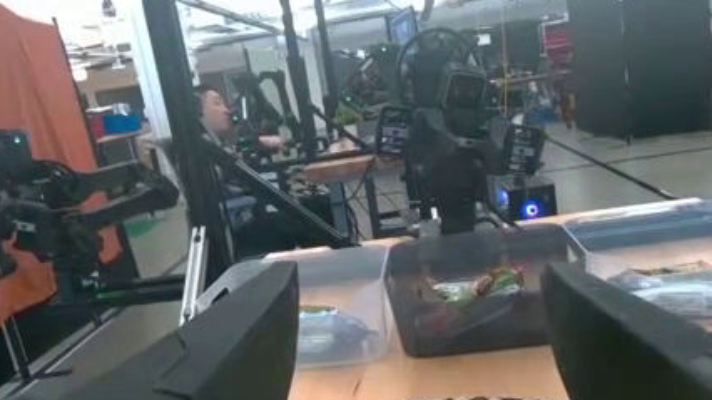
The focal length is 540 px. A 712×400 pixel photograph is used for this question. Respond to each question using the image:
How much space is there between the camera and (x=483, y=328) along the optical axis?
1.651ft

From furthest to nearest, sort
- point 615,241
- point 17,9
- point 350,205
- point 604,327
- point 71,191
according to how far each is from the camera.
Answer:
1. point 17,9
2. point 350,205
3. point 71,191
4. point 615,241
5. point 604,327

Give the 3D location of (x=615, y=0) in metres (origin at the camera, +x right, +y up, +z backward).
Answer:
(2.430, 1.858, -4.876)

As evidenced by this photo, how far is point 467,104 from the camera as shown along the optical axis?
1.978 feet

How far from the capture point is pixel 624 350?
0.077 metres

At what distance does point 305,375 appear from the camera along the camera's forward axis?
52.3 centimetres

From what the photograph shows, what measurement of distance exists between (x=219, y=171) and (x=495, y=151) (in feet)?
1.329

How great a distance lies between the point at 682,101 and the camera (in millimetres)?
5012

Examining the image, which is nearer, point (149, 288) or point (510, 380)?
point (510, 380)

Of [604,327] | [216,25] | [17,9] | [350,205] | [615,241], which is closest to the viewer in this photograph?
[604,327]

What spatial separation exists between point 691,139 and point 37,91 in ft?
17.247

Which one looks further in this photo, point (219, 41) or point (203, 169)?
point (219, 41)

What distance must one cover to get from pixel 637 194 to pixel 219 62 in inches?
136.87

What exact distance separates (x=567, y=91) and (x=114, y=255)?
4262 mm

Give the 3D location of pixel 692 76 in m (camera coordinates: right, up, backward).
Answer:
(3.224, 1.184, -4.960)

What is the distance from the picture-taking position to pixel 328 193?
6.771 feet

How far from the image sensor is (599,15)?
16.292 ft

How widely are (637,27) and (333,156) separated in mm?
4106

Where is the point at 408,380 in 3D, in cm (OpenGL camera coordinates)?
(4.8, -16.3, -48.4)

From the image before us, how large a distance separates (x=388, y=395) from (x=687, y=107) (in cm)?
565.5

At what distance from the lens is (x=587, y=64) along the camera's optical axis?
202.91 inches

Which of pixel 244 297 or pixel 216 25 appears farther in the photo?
pixel 216 25

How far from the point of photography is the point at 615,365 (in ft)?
0.260
